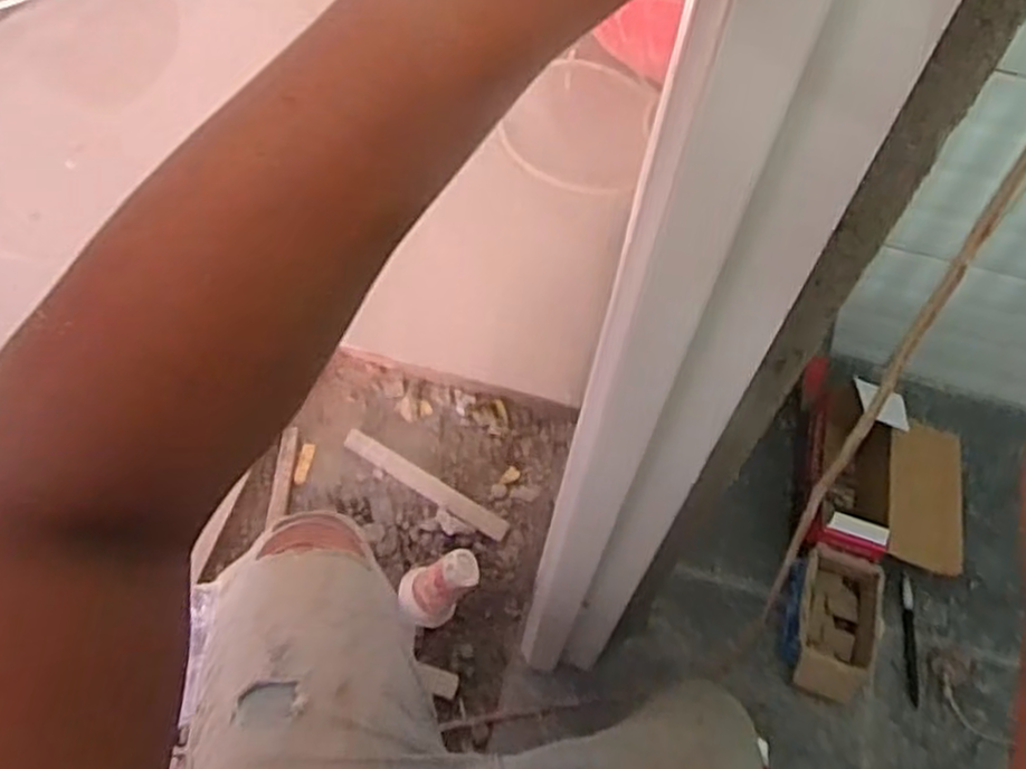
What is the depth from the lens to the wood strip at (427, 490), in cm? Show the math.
Edges: (346, 436), (505, 534)
Physical span parallel to the image plane: about 22.9 cm
Span in the image = sqrt((505 - 346)^2 + (534 - 436)^2) = 187 px
Focal length: about 880 px
Distance from the camera = focal length * physical span / span in the image = 880 * 22.9 / 187 = 107.8 cm
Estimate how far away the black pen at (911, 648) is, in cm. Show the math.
Edges: (904, 571), (914, 708)
Physical span parallel to the image plane: about 15.5 cm
Span in the image = sqrt((914 - 904)^2 + (708 - 571)^2) = 137 px
Distance from the camera = focal length * physical span / span in the image = 880 * 15.5 / 137 = 99.6 cm
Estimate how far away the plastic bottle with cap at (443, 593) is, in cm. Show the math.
Edges: (399, 605), (479, 570)
Physical span parallel to the image plane: about 9.5 cm
Span in the image = sqrt((479 - 399)^2 + (605 - 570)^2) = 87 px
Distance from the camera = focal length * physical span / span in the image = 880 * 9.5 / 87 = 96.1 cm
